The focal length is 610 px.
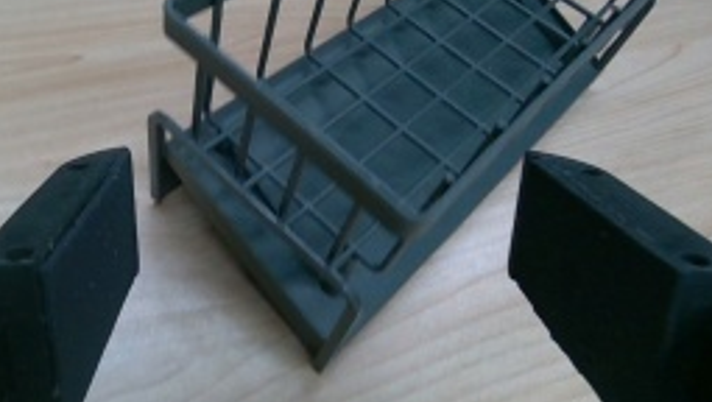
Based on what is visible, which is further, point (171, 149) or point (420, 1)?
point (420, 1)

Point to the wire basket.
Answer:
(436, 85)

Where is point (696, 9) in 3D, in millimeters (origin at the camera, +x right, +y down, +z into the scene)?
(222, -127, 424)

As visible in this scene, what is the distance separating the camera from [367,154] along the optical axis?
0.257 metres

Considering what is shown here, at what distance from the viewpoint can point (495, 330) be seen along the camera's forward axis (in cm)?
25.5

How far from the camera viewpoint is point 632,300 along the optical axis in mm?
80

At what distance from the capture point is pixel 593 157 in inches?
12.66

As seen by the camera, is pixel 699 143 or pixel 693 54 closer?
pixel 699 143

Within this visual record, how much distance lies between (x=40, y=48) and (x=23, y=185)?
77 millimetres

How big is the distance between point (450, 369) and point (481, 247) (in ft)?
0.191

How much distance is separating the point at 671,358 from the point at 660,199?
0.267m

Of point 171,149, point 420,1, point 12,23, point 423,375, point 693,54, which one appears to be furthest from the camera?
point 693,54

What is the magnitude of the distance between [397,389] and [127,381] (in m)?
0.097

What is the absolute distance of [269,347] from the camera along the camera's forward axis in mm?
224

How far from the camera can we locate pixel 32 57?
0.852ft

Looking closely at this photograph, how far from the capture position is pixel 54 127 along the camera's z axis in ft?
0.801

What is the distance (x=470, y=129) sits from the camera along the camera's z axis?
28.2 cm

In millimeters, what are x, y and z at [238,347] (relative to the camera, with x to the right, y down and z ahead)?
(-43, 53, 221)
